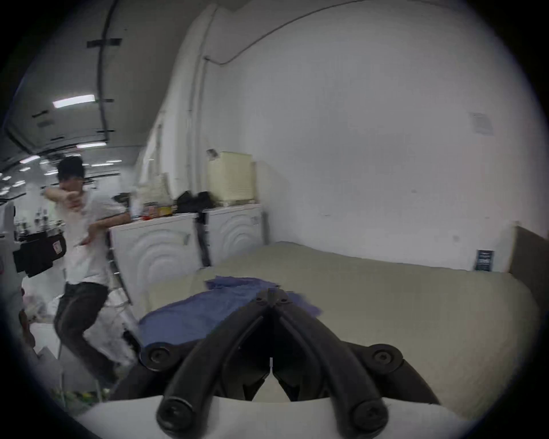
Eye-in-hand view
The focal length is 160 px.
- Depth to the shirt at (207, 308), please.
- approx. 55.6 cm
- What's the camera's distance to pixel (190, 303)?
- approx. 57.0 cm
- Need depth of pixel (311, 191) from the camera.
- approx. 127.3 cm
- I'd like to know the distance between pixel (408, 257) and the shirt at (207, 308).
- approx. 120.1 cm
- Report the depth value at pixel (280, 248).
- approx. 129.6 cm
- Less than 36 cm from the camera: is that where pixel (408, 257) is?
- no
